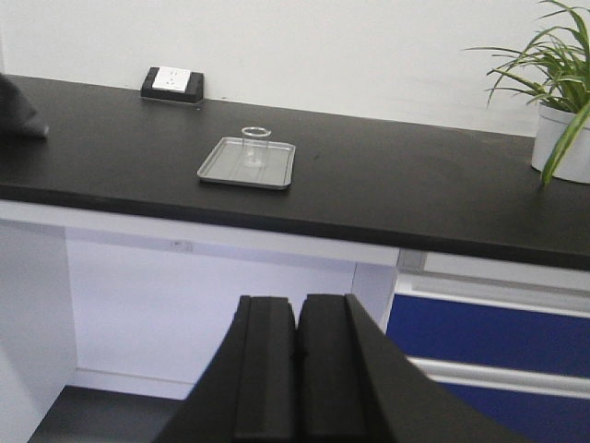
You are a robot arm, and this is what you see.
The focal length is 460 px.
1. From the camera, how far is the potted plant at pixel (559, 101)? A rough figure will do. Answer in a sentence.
In this image, the depth of the potted plant at pixel (559, 101) is roughly 91 cm.
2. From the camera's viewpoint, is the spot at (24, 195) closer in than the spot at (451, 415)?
no
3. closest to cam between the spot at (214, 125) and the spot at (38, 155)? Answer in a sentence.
Of the spot at (214, 125) and the spot at (38, 155), the lower depth value goes to the spot at (38, 155).
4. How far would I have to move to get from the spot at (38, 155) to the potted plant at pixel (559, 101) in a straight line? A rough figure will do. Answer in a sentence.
The direct distance between the spot at (38, 155) and the potted plant at pixel (559, 101) works out to 96 cm.
